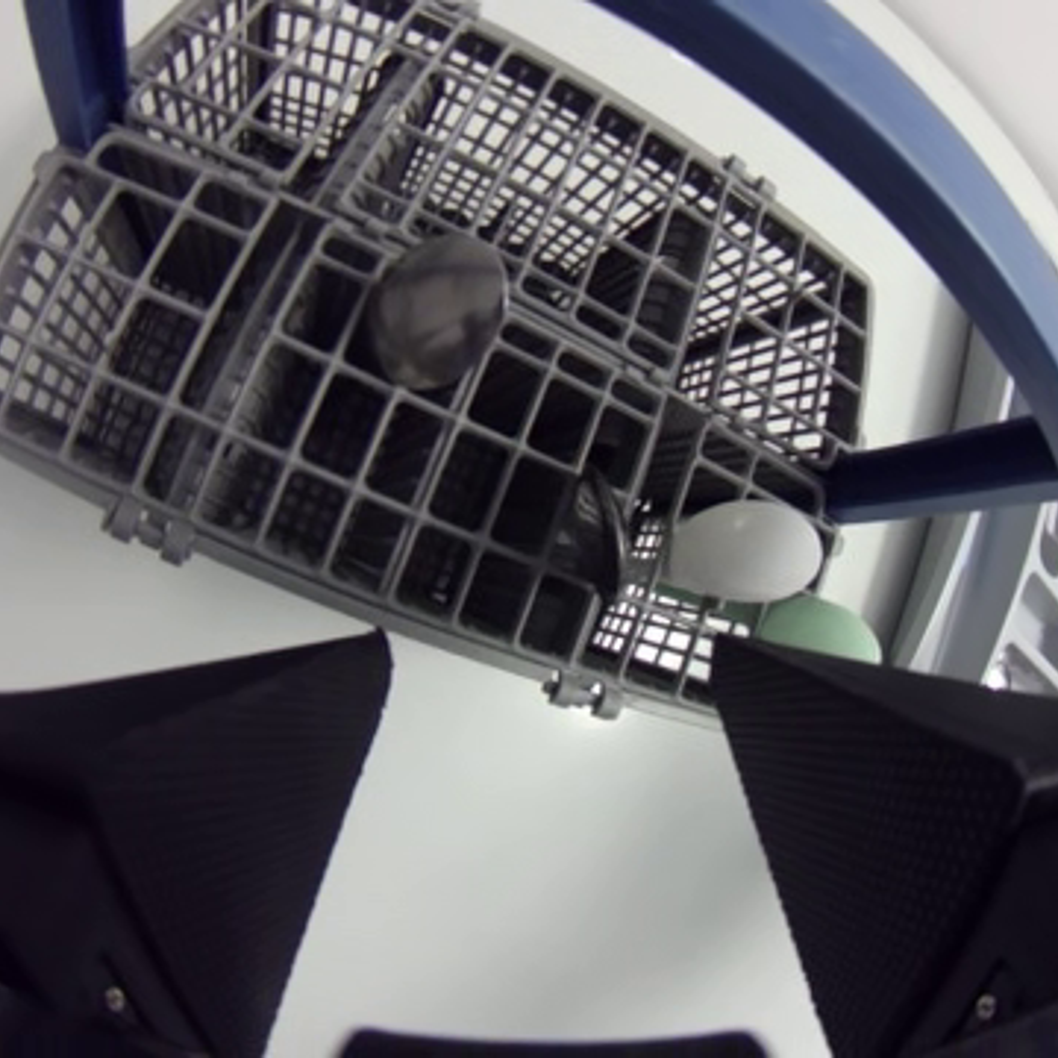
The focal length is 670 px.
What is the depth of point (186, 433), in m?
0.12
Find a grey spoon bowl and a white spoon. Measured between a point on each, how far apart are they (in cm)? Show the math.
Grey spoon bowl: pixel (439, 301), depth ~ 12.4 cm
White spoon: pixel (742, 551), depth ~ 13.7 cm
Gap in the image plane ~ 7.9 cm
Depth gap = 13.7 - 12.4 = 1.3 cm
Total distance = sqrt(gap in the image plane**2 + depth gap**2) = sqrt(7.9**2 + 1.3**2) = 8.0 cm
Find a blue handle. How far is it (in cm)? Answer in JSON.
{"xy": [930, 204], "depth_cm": 6.1}
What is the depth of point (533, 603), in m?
0.15
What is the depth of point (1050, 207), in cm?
52.1
